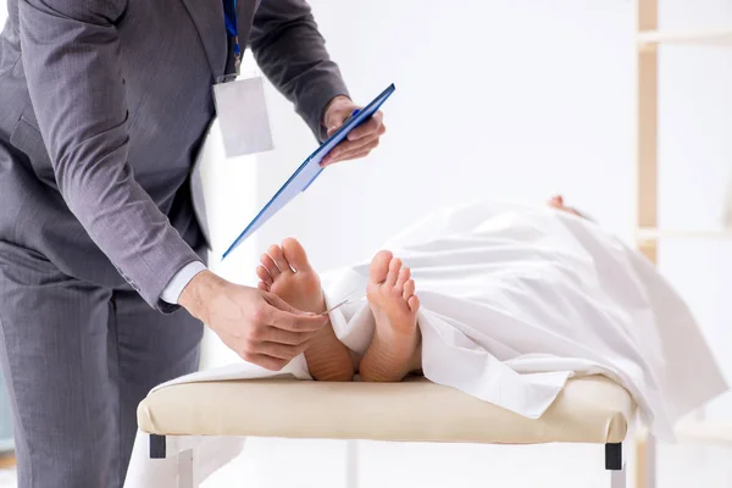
With the gripper opened to 3 cm, will the id badge fit between the fingers? Write 1 for yes and 0 for no.
Answer:
0
How long is the id badge at its longest point?
Answer:
12 cm
Depth check: which is nearer the camera, the shirt cuff or the id badge?
Answer:
The shirt cuff
Okay, and how long is the clipboard?
Answer:
33 cm
I want to know how far the beige table cushion is from the camera.
Answer:
200 cm
